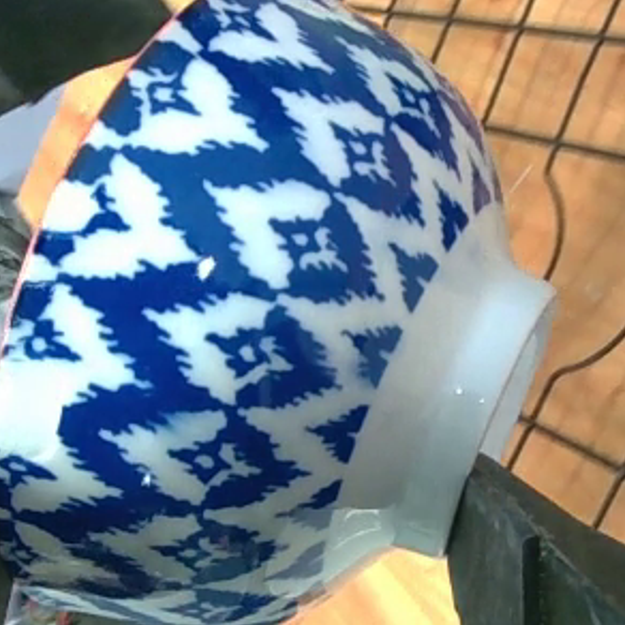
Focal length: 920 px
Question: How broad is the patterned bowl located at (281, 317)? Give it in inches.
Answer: 2.5

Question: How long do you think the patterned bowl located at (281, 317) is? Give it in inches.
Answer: 3.6

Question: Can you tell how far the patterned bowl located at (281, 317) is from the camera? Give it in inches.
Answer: 4.3

